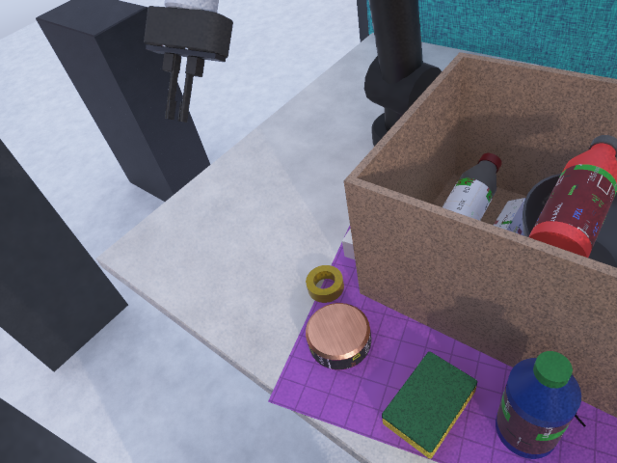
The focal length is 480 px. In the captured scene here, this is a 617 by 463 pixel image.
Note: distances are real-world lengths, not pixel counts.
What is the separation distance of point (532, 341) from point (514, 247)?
0.14m

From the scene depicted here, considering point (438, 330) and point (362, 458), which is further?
point (438, 330)

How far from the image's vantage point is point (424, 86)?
0.79 meters

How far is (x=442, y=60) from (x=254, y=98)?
178.4 cm

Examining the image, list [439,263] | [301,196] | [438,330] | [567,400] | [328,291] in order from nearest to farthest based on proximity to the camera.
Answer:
[567,400], [439,263], [438,330], [328,291], [301,196]

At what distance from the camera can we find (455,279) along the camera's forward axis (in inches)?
21.30

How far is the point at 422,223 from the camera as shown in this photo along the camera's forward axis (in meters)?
0.51

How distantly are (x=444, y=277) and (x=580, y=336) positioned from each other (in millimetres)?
145

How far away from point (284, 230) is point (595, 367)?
18.96 inches

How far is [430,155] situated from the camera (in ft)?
2.32

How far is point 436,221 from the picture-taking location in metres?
0.49

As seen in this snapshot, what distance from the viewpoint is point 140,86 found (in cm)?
177.9

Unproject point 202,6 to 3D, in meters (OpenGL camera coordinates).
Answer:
(-0.117, 0.250, -0.536)

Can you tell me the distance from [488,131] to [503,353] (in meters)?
0.34

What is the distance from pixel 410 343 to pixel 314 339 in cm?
12.7

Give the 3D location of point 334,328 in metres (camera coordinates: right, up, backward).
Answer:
(0.033, -0.126, -0.630)

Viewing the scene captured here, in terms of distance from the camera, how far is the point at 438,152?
2.394ft

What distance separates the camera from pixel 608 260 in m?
0.58

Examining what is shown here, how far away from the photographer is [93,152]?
2.62 meters

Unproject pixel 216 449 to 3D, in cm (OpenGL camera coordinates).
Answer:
(-27.4, -64.7, -143.6)

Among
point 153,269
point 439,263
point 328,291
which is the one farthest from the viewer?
point 153,269
